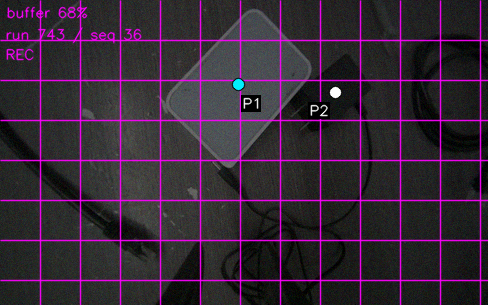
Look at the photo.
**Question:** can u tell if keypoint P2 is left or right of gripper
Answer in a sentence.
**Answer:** In the photo, keypoint P2 is found to the right of the gripper.

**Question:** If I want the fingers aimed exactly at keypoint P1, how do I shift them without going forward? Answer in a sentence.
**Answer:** Aiming the tool tip at keypoint P1 without moving forward requires 0.005 m right and 0.073 m up.

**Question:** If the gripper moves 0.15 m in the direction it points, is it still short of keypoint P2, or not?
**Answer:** nope

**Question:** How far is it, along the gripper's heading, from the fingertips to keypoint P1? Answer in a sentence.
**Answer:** The forward offset of keypoint P1 from the gripper's fingertips along the gripper's axis is 0.079 m.

